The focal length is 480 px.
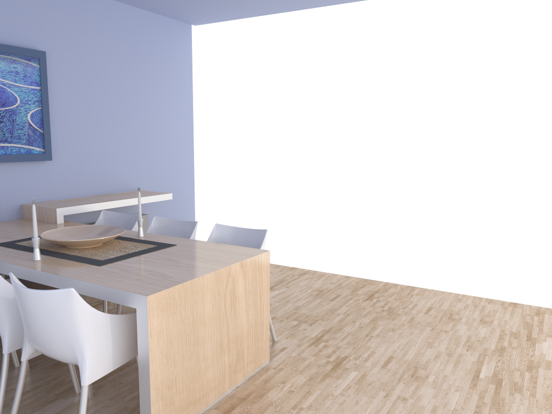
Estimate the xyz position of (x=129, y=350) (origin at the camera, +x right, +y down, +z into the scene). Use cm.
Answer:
(-67, 66, 219)

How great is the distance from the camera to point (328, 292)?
4.36 metres

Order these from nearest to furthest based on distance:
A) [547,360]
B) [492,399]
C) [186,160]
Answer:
[492,399] < [547,360] < [186,160]

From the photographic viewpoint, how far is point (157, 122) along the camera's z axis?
520 centimetres

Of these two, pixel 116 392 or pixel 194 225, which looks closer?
pixel 116 392

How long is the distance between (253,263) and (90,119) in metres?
2.62

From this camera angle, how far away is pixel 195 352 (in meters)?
2.35

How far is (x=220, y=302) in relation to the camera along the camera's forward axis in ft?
8.19

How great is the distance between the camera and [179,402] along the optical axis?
228 centimetres

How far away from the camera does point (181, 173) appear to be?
5.61 metres

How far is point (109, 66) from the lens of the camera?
4.60 m

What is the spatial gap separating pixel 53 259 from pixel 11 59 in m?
1.98

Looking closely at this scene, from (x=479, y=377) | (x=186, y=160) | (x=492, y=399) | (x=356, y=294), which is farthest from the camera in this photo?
(x=186, y=160)

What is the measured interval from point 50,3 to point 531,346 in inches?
180

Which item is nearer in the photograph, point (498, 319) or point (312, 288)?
point (498, 319)

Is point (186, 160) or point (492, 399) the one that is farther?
point (186, 160)

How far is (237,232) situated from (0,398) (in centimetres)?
167

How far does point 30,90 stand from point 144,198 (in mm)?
1300

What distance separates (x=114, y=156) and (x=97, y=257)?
2.29 meters

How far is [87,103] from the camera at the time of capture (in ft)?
14.5

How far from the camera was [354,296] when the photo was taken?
4.28 m

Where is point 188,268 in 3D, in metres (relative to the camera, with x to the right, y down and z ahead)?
(-0.45, 0.32, 2.48)

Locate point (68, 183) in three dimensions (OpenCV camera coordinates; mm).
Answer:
(-1874, -212, 4322)
